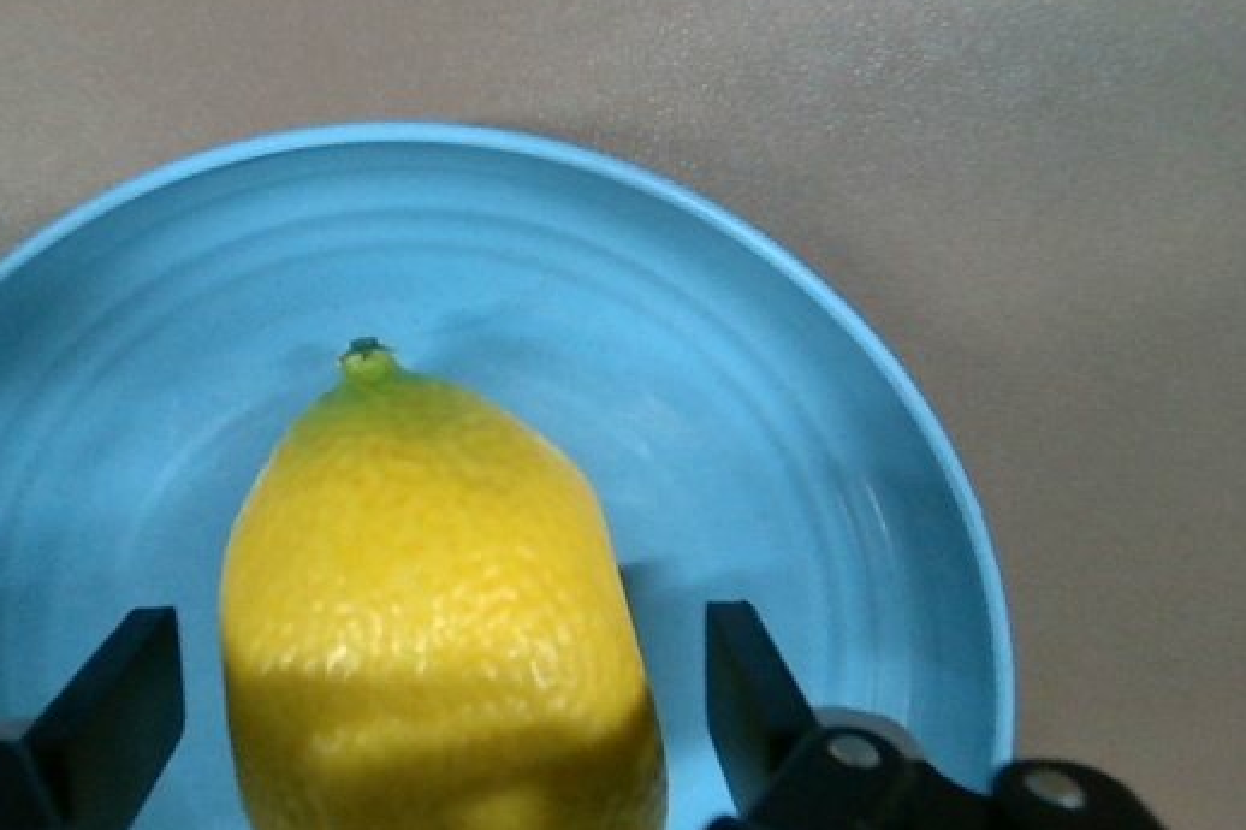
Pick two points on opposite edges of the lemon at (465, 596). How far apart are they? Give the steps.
True size ≈ 5.2 cm
Edge pixels: (222, 596), (624, 596)
Apparent size = 624 − 222 = 402 px
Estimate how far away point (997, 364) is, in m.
0.168
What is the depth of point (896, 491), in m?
0.150
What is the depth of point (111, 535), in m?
0.156
